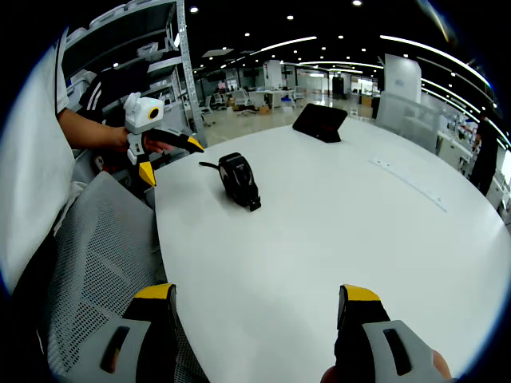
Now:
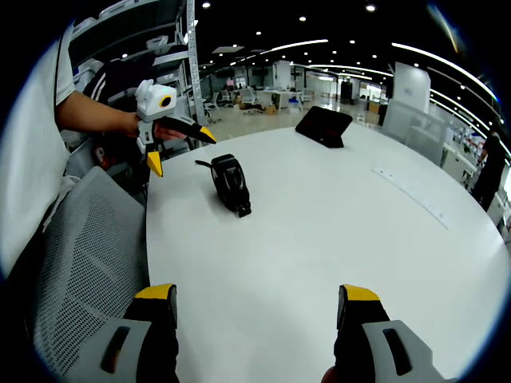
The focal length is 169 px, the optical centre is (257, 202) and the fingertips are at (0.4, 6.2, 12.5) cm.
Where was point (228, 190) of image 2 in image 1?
[238, 186]
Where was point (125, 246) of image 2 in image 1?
[137, 248]
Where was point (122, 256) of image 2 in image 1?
[135, 258]
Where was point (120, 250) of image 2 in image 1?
[132, 252]
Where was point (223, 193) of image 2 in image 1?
[232, 190]
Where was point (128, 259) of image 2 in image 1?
[142, 261]
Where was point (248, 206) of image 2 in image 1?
[258, 200]
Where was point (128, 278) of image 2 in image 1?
[141, 280]
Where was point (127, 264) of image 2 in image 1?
[140, 266]
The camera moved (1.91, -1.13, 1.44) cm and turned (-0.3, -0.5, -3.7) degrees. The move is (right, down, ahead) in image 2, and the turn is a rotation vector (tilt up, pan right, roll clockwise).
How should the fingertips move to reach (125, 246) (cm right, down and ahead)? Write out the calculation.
Same point in image 1: (137, 248)
Lens distortion: too large to triangulate
Depth by eye ≈ 22.0 cm
Right of the camera ≈ -22.8 cm
Down from the camera ≈ 7.7 cm
Offset = (right, down, depth) − fingertips = (-22.8, 7.7, 22.0) − (0.4, 6.2, 12.5) = (-23.2, 1.5, 9.5) cm
Between the fingers? no
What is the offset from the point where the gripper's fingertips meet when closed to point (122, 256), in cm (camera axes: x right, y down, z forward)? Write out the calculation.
Same point in image 1: (135, 258)
Lens distortion: too large to triangulate
Depth by eye ≈ 19.9 cm
Right of the camera ≈ -21.9 cm
Down from the camera ≈ 8.7 cm
Offset = (right, down, depth) − fingertips = (-21.9, 8.7, 19.9) − (0.4, 6.2, 12.5) = (-22.3, 2.5, 7.4) cm
Between the fingers? no
